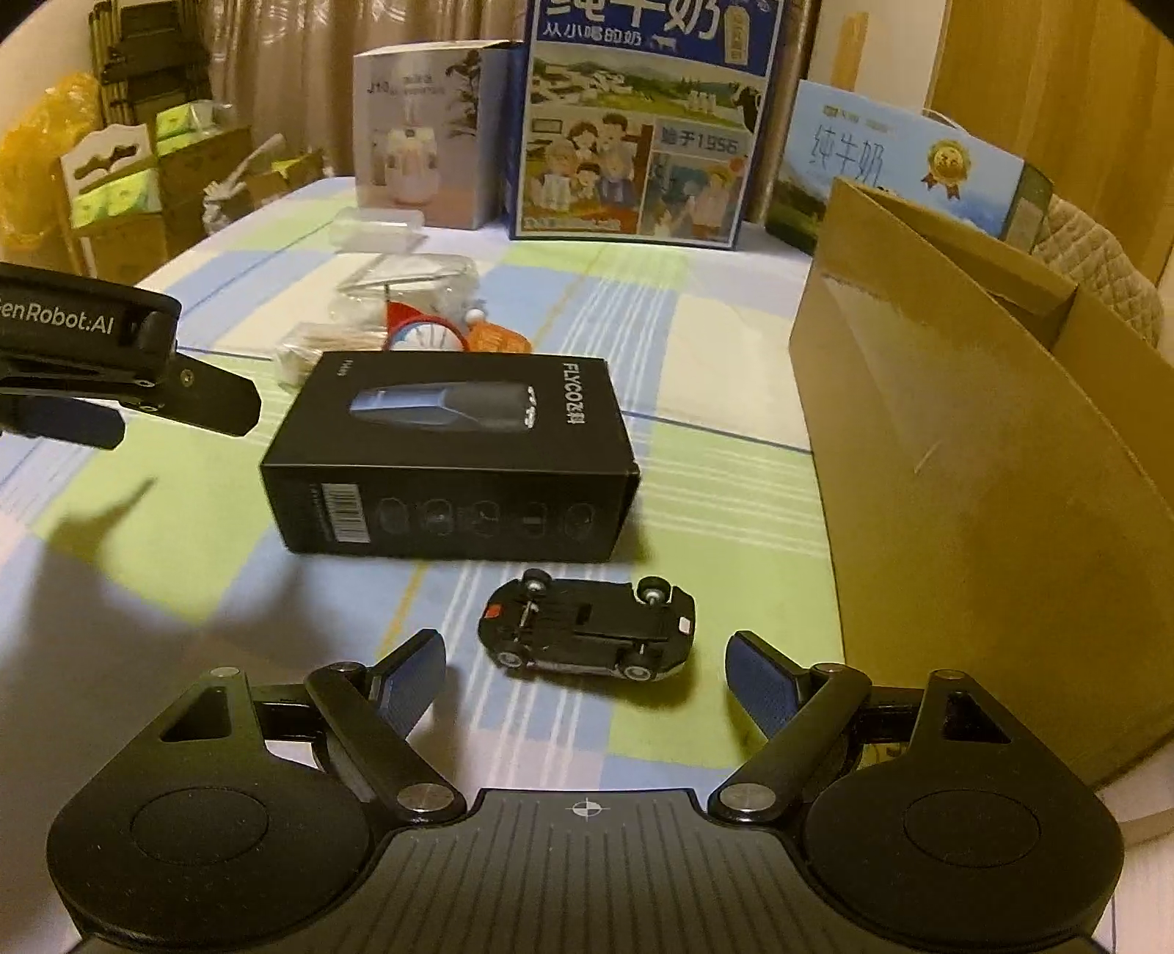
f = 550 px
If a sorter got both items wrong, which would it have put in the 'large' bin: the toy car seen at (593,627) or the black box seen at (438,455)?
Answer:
The toy car.
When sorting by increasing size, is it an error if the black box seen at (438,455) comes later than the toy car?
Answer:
No.
